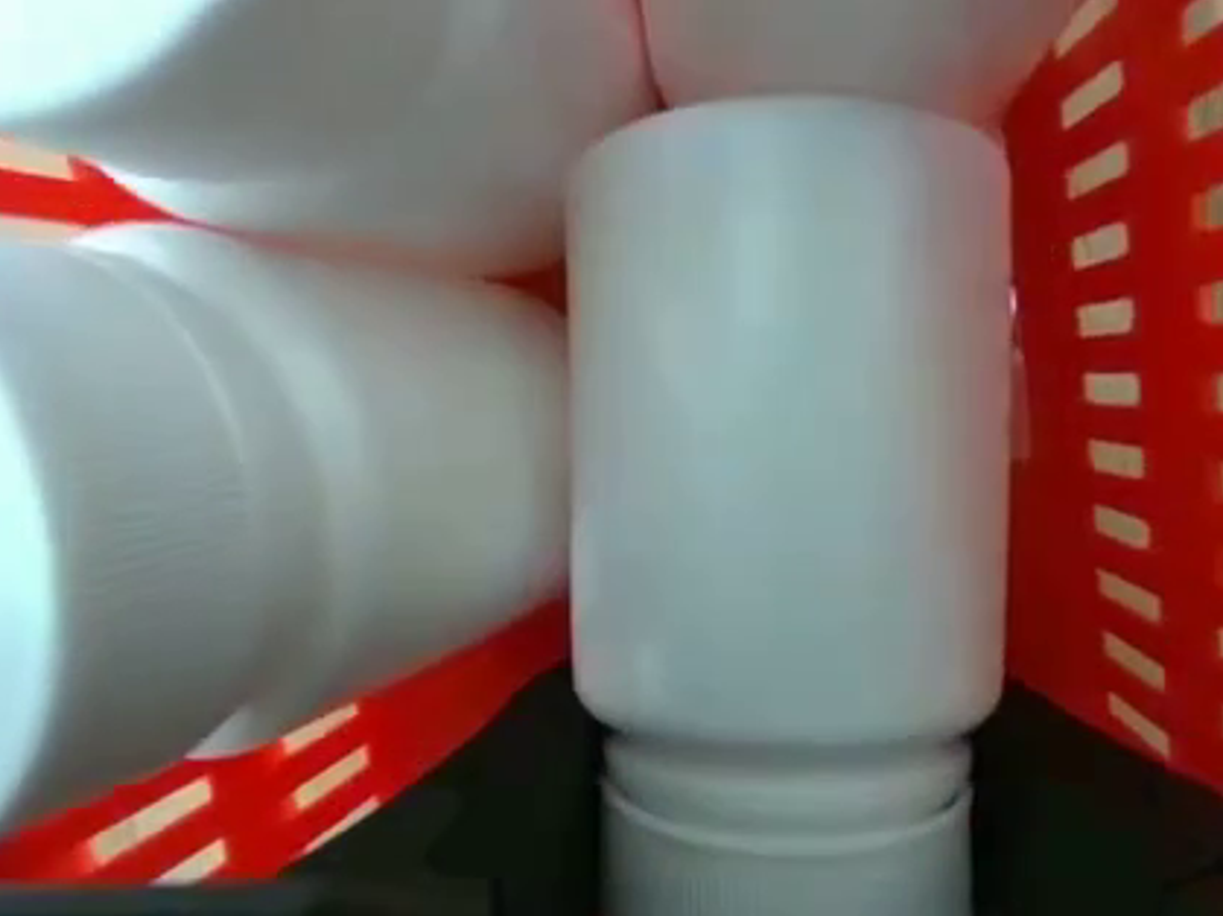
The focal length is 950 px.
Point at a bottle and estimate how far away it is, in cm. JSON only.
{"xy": [786, 220], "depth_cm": 7.8}
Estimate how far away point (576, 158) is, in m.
0.093
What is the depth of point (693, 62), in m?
0.084
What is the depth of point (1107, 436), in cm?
12.1
